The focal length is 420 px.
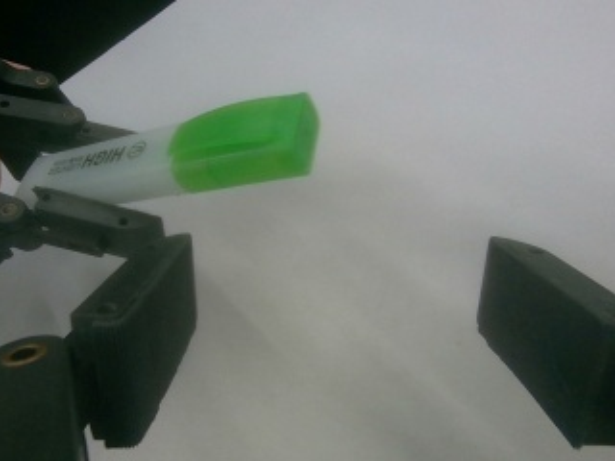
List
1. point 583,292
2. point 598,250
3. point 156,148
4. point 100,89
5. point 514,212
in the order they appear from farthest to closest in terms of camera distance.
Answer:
1. point 100,89
2. point 514,212
3. point 598,250
4. point 156,148
5. point 583,292

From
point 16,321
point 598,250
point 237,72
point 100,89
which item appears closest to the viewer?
point 598,250

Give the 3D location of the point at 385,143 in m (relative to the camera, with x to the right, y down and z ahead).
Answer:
(0.045, -0.051, 0.244)

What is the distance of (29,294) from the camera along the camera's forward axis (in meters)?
0.25

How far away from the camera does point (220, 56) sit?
1.167ft

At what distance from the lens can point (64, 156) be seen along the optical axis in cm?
14.6

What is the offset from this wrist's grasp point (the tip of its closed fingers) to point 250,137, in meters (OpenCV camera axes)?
(-0.023, -0.033, 0.006)

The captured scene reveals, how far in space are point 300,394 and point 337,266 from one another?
0.06m

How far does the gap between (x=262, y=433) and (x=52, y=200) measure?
12.0 cm

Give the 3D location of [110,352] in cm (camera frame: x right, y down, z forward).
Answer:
(-2.9, 1.8, 6.0)

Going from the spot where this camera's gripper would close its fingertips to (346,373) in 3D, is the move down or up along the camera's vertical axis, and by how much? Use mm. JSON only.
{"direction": "down", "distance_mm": 54}

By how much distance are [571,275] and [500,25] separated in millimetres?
254

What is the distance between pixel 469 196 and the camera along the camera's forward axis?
0.21 metres

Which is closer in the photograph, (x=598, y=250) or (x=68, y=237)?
(x=68, y=237)

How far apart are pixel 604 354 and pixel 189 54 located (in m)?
0.39

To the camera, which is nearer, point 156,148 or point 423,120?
point 156,148

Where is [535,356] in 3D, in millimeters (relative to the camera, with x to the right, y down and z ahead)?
(44, 24, 81)

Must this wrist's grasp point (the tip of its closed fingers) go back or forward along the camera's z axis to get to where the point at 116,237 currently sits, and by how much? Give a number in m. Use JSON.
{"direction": "forward", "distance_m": 0.030}

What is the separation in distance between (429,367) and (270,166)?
0.351 feet

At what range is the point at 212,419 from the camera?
180 mm

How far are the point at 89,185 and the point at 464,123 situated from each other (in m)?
0.19

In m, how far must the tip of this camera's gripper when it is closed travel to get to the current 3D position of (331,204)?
0.12

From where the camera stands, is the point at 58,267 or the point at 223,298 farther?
the point at 58,267

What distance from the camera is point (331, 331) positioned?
7.42 inches

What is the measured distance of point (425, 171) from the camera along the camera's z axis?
0.736 ft

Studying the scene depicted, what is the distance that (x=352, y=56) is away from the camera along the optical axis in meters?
0.30

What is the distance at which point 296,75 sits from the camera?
0.31 metres
